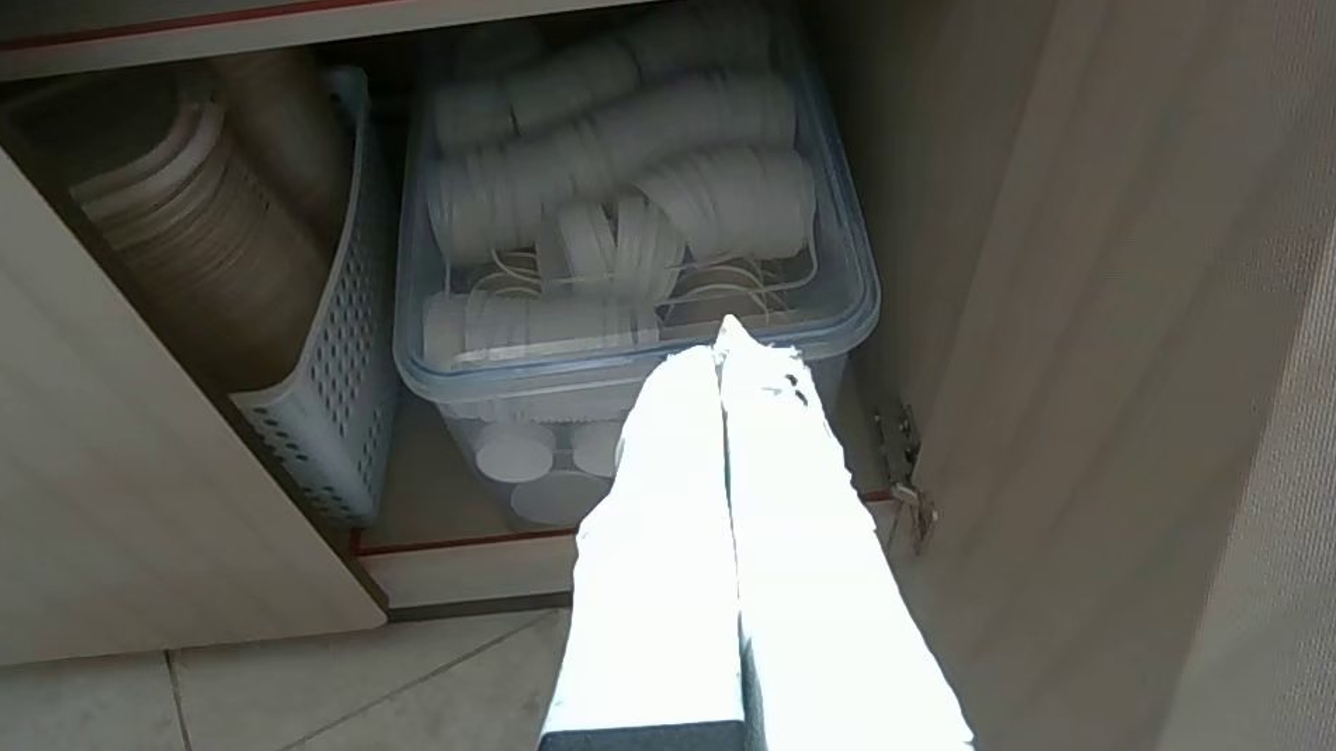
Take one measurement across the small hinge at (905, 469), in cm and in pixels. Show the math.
Physical size: about 10.5 cm
Opposite edges: (890, 401), (923, 546)
Apparent size = sqrt((923 - 890)^2 + (546 - 401)^2) = 149 px
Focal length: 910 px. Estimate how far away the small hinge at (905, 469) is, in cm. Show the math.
Depth = focal length * physical size / apparent size = 910 * 10.5 / 149 = 64.1 cm
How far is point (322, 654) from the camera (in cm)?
78.8
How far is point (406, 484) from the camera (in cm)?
76.9
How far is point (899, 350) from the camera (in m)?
0.616
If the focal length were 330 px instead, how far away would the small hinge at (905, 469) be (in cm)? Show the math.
Depth = focal length * physical size / apparent size = 330 * 10.5 / 149 = 23.3 cm
